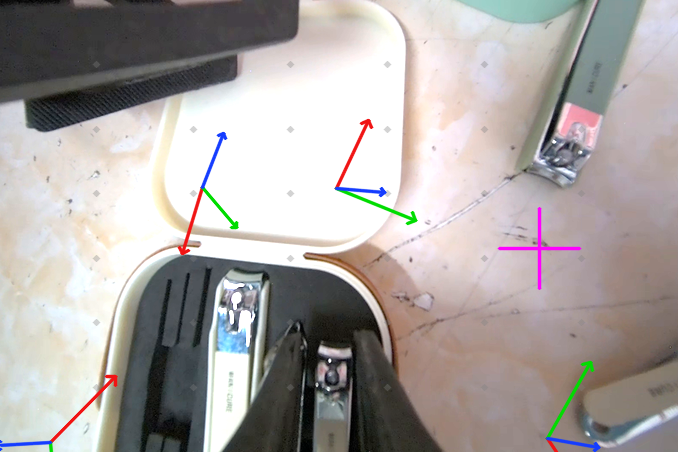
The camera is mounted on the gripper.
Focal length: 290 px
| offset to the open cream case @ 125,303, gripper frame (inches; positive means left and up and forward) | 3, 0, 1 |
